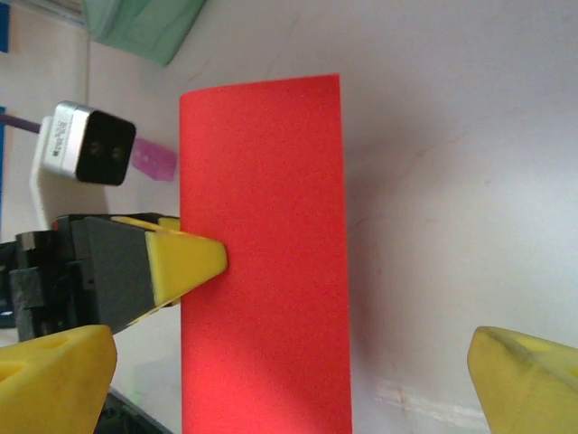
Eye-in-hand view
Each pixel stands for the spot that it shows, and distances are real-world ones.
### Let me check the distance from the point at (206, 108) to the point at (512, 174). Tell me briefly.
About 0.158 m, straight-line.

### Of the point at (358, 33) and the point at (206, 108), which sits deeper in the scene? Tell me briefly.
The point at (358, 33) is the more distant one.

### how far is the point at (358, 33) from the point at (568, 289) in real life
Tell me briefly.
About 0.198 m, straight-line.

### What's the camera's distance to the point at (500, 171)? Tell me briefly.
Looks like 0.179 m.

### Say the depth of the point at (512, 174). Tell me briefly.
Somewhere near 0.175 m.

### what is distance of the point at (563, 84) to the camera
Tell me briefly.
Roughly 0.162 m from the viewpoint.

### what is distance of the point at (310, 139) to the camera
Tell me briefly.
0.170 m or so.

